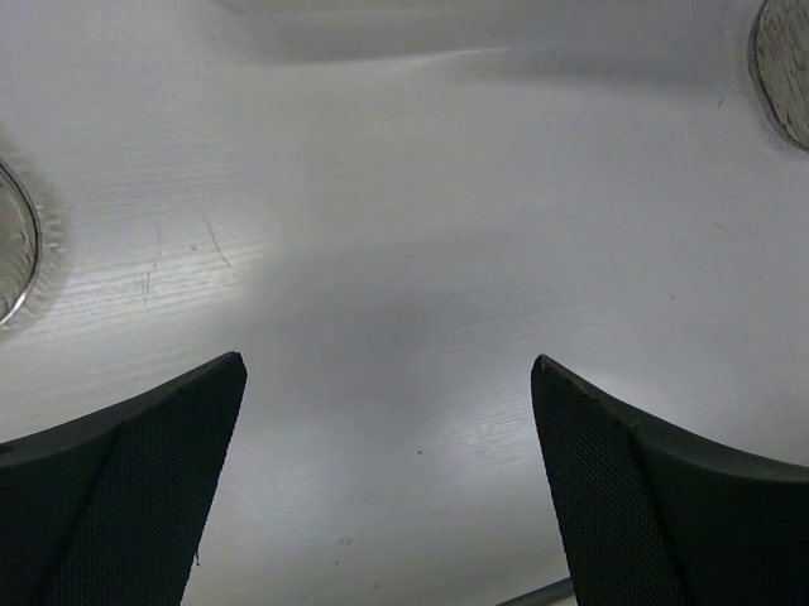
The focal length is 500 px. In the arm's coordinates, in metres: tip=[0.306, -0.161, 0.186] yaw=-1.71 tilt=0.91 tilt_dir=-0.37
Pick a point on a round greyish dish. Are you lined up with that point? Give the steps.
Round greyish dish: pixel (20, 243)
Spot straight below the gripper: (319, 332)
Error right in the picture: about -0.163 m
Error up in the picture: about 0.051 m
Picture right, in the arm's axes = (cos(yaw), sin(yaw)) = (cos(-1.71), sin(-1.71)) = (-0.139, -0.990)
Picture up, in the arm's axes = (-sin(yaw), cos(yaw)) = (0.990, -0.139)
Move = error right * picture right + error up * picture up = -0.163 * (-0.139, -0.990) + 0.051 * (0.990, -0.139) = (0.073, 0.154) m
Target = tip + move = (0.306, -0.161) + (0.073, 0.154) = (0.379, -0.007) m
Length of the move = sqrt(0.073^2 + 0.154^2) = 0.170 m
Lined up (within 0.02 m)? 0.170 >= 0.02, so no
